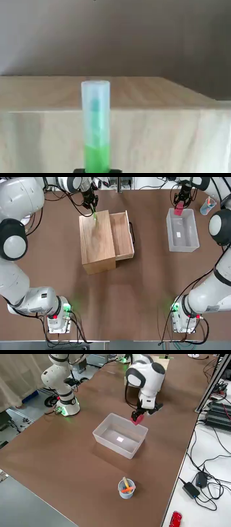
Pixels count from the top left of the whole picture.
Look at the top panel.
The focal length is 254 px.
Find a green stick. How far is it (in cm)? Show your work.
Position in the image: (96, 156)
Opposite edges: (84, 167), (109, 167)
Apparent span = 109 - 84 = 25 px
Actual span ≈ 1.4 cm
Distance = focal length · actual span / apparent span = 254 · 1.4 / 25 = 14.2 cm
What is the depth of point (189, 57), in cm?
41.3
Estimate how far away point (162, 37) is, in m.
0.401
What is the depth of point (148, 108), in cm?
19.5
